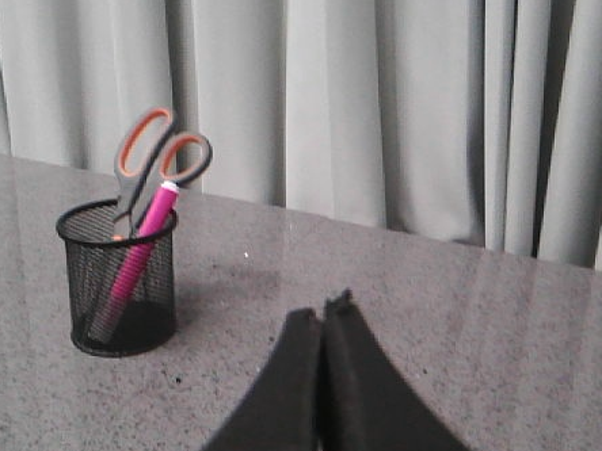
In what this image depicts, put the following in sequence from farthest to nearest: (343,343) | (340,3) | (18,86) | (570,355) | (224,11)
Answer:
1. (18,86)
2. (224,11)
3. (340,3)
4. (570,355)
5. (343,343)

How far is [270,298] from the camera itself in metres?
0.61

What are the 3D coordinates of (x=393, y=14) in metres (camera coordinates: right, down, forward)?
(0.104, -0.237, 0.728)

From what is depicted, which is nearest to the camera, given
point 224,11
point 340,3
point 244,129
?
point 340,3

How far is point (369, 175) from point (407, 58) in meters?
0.14

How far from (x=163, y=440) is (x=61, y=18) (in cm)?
62.8

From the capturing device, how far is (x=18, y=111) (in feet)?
3.03

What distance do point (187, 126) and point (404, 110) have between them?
28.8 cm

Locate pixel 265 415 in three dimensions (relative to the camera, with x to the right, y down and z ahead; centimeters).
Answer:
(-0.4, 2.2, 8.1)

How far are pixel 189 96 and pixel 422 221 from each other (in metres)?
0.33

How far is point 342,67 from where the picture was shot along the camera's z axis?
71.6 cm

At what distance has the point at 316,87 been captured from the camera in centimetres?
74.3

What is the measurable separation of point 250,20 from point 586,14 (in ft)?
1.19

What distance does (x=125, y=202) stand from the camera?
549 millimetres

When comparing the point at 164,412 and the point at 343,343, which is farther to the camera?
the point at 164,412

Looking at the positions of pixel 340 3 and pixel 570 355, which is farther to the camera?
pixel 340 3

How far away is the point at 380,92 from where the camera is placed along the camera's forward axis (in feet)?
2.46

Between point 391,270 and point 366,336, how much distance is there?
1.880ft

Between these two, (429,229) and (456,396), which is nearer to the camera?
(456,396)

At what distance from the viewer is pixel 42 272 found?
2.096 feet

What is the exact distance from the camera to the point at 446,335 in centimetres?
56.2

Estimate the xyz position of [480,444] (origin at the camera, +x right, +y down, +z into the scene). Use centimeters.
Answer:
(11.7, 14.1, 44.0)

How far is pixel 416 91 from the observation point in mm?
743
